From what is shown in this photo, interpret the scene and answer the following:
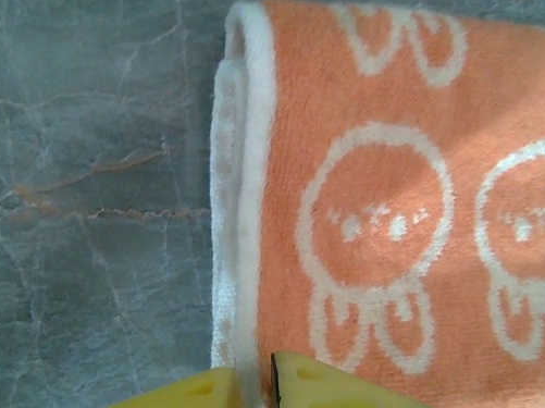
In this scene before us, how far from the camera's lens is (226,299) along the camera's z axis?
101 millimetres

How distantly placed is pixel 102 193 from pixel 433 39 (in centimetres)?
9.5

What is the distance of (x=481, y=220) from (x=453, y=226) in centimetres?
1.0

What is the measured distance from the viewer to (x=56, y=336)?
106 mm

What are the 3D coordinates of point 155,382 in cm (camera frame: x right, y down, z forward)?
(-3.3, 4.9, 11.5)

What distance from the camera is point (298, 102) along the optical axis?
103mm

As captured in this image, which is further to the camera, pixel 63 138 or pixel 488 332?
pixel 488 332

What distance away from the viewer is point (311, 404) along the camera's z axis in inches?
2.57

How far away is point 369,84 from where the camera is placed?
0.109 meters

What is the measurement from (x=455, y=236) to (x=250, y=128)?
0.222 ft

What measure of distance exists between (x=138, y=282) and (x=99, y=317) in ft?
0.044

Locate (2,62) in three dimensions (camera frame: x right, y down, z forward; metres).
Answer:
(-0.063, -0.033, 0.097)

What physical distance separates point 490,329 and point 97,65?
128 mm

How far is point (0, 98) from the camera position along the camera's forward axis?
97 mm

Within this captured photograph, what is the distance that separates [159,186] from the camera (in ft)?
0.364

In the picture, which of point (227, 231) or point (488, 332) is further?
point (488, 332)

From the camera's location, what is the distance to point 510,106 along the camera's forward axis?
0.124 meters

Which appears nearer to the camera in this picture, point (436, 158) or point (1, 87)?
point (1, 87)

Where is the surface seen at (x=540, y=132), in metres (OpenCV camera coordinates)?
(0.077, -0.021, 0.128)

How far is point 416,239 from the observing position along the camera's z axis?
119mm
